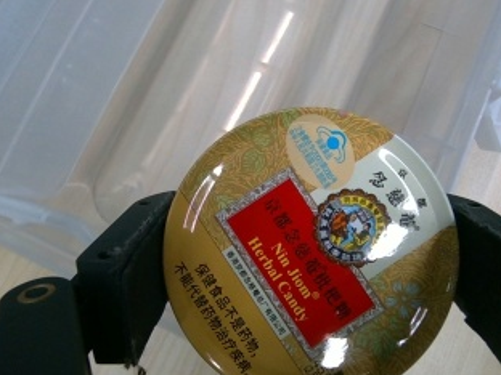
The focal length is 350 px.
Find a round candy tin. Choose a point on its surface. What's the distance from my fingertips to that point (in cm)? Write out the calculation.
Where the fingertips would meet: pixel (302, 214), depth ≈ 11.4 cm
Round candy tin: pixel (312, 237), depth ≈ 7.7 cm
Forward = object depth - fingertip depth = 7.7 - 11.4 = -3.7 cm
Right of the fingertips ≈ -0.1 cm
Down from the fingertips ≈ 0.3 cm
Distance = √(forward² + right² + down²) = √((-3.7)² + (-0.1)² + 0.3²) = 3.7 cm
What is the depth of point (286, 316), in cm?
7.7
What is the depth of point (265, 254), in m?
0.08
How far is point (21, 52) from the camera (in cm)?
25.5
